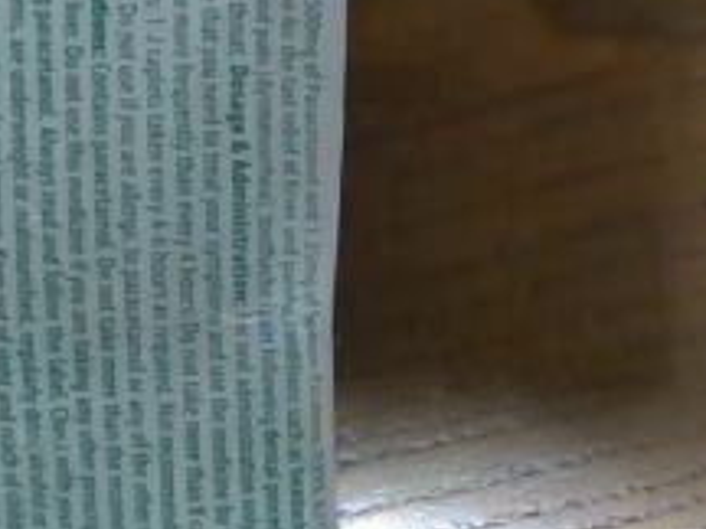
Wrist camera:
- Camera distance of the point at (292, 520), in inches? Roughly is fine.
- I'd estimate 3in.
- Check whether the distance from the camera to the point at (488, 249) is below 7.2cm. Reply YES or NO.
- NO
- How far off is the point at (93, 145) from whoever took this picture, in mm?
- Maybe 82mm.
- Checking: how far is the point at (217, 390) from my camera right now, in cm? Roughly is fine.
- It's roughly 9cm from the lens.
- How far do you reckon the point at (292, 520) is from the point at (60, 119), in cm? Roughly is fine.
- Estimated: 4cm.
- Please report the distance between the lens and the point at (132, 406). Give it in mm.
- That's 85mm.
